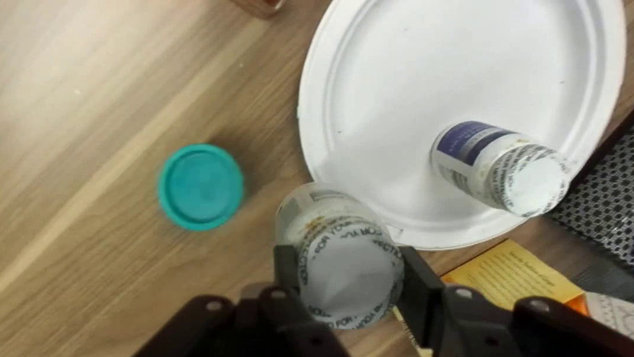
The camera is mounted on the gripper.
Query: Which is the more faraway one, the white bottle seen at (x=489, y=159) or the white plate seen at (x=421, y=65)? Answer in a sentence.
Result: Between the white bottle seen at (x=489, y=159) and the white plate seen at (x=421, y=65), the object deeper in the scene is the white plate.
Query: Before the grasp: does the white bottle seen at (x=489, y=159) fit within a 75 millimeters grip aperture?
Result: Yes.
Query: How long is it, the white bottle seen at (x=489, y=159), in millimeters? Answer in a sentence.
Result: The physical length of the white bottle seen at (x=489, y=159) comes to roughly 88 millimeters.
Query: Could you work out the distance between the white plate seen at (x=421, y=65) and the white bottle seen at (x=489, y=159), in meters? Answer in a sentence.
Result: Measured point to point, the white plate seen at (x=421, y=65) and the white bottle seen at (x=489, y=159) are 0.084 meters apart.
